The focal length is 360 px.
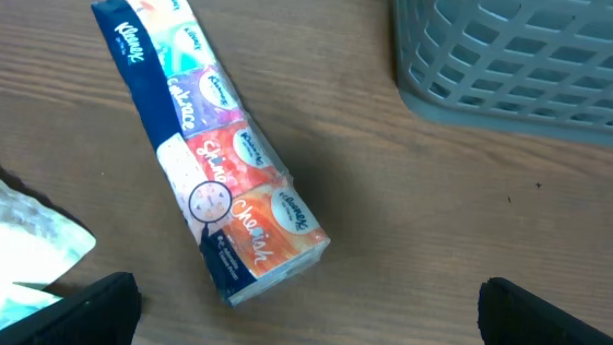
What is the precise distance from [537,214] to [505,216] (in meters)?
0.033

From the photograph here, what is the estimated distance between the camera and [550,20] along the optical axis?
210 mm

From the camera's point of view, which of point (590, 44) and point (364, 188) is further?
point (364, 188)

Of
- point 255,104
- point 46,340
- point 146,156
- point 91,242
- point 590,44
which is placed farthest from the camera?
point 255,104

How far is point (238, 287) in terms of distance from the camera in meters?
0.209

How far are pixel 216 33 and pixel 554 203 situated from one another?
36.8cm

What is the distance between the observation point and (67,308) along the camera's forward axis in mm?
71

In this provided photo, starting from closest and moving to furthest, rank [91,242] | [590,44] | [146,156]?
[590,44]
[91,242]
[146,156]

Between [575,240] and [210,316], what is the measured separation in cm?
31.5

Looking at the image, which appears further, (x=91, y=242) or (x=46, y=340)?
(x=91, y=242)

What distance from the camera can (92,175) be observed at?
280 mm

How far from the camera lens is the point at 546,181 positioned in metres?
0.335

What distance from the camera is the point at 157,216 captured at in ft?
0.895

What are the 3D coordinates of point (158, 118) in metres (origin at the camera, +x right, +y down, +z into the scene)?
(-0.102, -0.038, 0.246)

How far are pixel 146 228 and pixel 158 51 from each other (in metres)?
0.135

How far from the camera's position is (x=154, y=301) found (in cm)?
24.7

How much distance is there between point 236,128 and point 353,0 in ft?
0.850

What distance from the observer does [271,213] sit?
8.86 inches

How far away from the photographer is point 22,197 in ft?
0.821

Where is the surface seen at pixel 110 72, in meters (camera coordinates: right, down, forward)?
(-0.180, -0.092, 0.325)

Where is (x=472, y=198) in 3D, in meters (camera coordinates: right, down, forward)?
(0.149, 0.023, 0.317)

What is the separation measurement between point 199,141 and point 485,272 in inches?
9.69

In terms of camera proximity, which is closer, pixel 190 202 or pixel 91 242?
pixel 190 202
